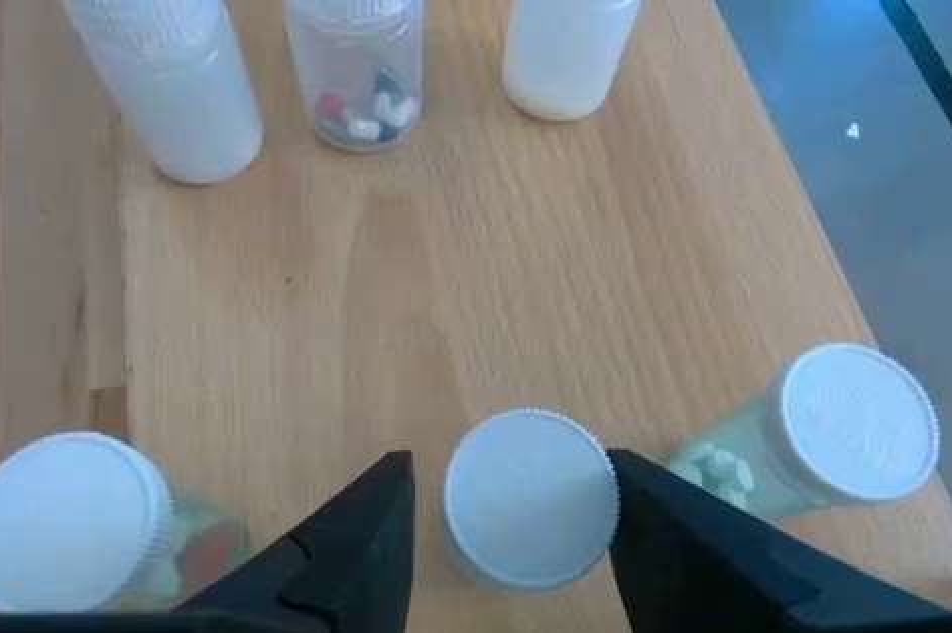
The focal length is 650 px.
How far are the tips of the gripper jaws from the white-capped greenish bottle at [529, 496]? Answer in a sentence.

That's about 1.2 centimetres.

